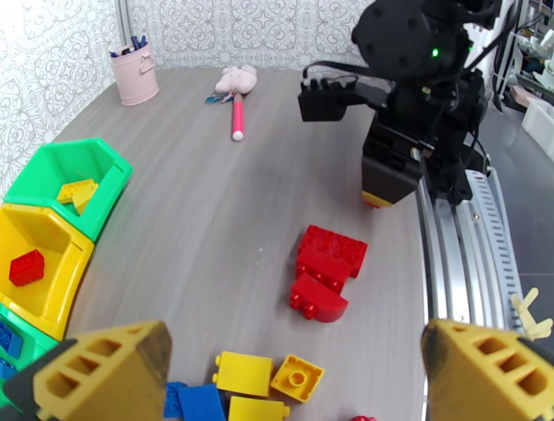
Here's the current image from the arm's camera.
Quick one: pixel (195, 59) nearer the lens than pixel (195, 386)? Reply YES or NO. NO
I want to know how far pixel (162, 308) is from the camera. 24.5 cm
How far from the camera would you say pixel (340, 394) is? 19.6 cm
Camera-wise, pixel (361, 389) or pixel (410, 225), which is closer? pixel (361, 389)
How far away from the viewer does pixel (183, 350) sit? 21.9 cm
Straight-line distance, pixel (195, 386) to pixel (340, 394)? 11.7 cm
